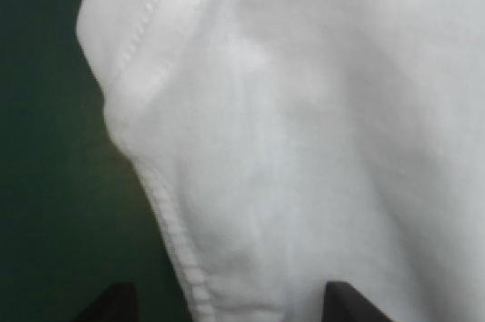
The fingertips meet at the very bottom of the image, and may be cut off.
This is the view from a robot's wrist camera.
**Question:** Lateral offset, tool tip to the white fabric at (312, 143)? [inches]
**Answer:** For the fingers to line up with the white fabric, the hand should shift 0.7 inches to the right.

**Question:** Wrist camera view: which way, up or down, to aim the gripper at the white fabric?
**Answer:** To point right at the white fabric, the image-frame shift for the gripper is up.

